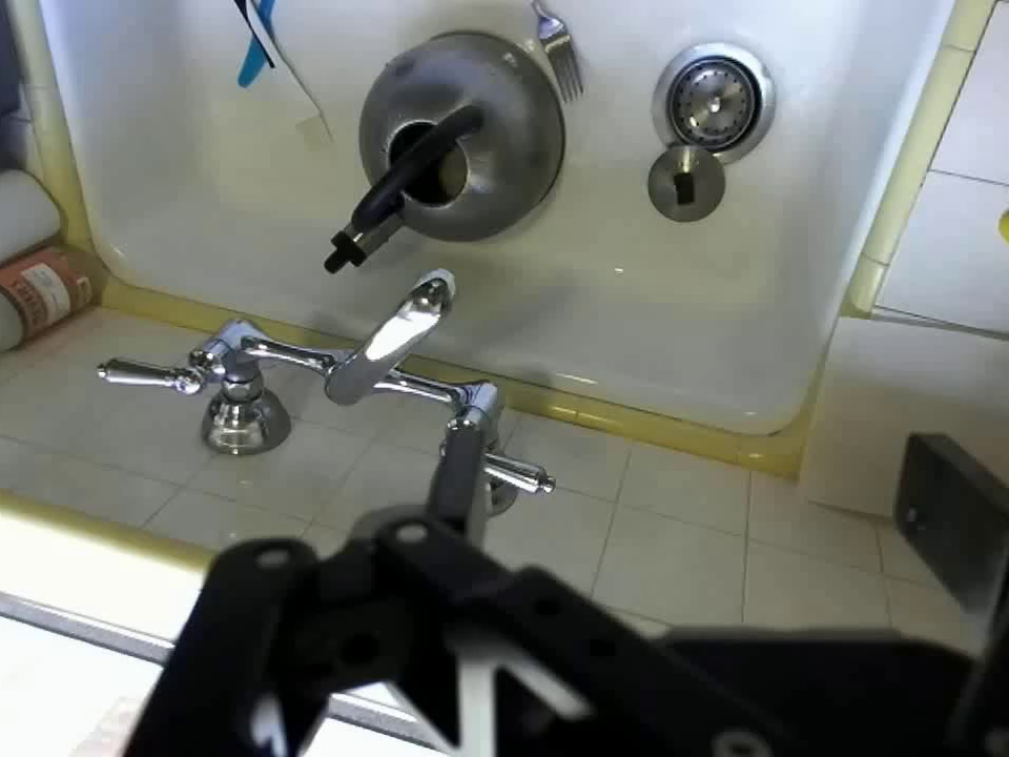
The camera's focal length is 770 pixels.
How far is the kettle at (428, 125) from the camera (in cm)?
69.9
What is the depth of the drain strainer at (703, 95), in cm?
71.1
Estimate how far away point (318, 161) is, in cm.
84.3
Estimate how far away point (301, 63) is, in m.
0.793
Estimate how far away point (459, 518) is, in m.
0.125
